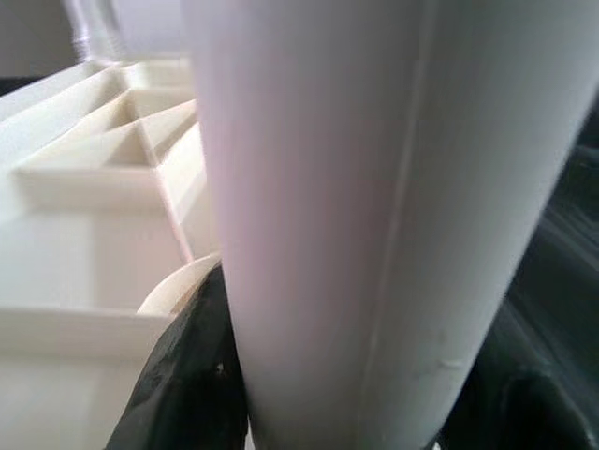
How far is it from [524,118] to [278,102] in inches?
1.19

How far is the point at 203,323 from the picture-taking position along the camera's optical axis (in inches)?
2.44

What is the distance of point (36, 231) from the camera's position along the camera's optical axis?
219 mm

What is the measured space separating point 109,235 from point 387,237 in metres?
0.198

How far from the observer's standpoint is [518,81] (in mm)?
44

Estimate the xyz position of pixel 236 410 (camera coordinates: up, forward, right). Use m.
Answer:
(-0.031, 0.062, -0.010)

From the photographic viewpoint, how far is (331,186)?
0.049m

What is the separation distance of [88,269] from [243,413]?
0.159m

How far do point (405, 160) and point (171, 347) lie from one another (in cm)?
4.5

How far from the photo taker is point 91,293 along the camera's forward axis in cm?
17.4

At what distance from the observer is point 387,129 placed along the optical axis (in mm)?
45

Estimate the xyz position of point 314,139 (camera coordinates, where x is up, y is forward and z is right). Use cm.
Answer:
(1.0, 4.7, 0.2)

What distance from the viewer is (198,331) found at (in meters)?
0.061

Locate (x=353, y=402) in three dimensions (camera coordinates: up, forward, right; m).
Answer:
(-0.027, 0.055, 0.008)

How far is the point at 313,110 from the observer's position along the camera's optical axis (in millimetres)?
46

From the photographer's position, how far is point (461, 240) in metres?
0.053

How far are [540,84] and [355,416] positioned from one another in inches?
1.99
